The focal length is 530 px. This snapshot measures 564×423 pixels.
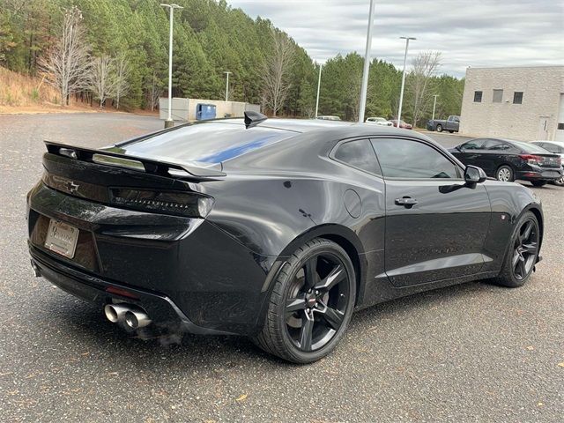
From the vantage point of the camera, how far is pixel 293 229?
302 cm

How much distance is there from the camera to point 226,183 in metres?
2.88

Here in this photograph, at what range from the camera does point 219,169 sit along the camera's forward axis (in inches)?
119

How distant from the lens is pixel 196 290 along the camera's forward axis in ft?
9.07

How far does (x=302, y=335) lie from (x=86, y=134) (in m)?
21.1

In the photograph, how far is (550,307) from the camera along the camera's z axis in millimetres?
4664

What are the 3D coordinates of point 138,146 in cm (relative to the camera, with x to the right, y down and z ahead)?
(-105, -47, 389)

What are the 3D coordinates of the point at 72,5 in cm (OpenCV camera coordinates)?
(-2765, -2719, 7025)

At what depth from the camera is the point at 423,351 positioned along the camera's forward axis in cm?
356

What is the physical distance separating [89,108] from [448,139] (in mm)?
47242

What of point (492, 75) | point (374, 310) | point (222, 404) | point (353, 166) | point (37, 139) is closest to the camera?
point (222, 404)

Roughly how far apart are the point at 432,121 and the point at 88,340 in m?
66.2

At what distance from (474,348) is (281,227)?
67.7 inches

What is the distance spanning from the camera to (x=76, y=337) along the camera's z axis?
132 inches

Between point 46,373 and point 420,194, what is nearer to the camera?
point 46,373

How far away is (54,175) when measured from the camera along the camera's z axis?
128 inches

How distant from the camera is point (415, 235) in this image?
3883 millimetres

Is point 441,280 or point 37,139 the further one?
point 37,139

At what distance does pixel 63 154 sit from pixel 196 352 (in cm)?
146

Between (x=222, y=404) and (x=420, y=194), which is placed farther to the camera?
(x=420, y=194)

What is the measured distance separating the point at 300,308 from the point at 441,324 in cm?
142

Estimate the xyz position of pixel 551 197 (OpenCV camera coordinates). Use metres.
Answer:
(7.06, -0.36, 13.95)

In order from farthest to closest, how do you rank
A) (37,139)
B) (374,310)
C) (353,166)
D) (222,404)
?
(37,139)
(374,310)
(353,166)
(222,404)
